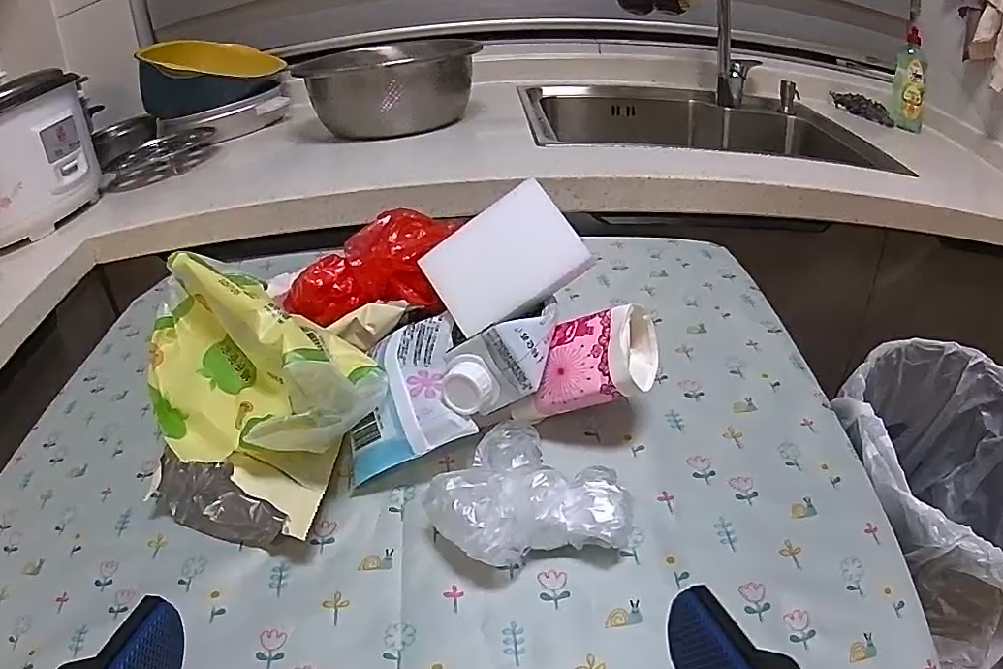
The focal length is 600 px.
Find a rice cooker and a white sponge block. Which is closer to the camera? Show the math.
Rice cooker: pixel (17, 164), depth ≈ 60.3 cm
White sponge block: pixel (513, 252), depth ≈ 37.3 cm
Comparison: 37.3 < 60.3
Answer: white sponge block
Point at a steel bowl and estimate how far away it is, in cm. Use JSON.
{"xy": [416, 85], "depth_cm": 68.8}
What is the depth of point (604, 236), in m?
0.596
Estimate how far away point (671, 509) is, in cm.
32.1
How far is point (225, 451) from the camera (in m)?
0.327
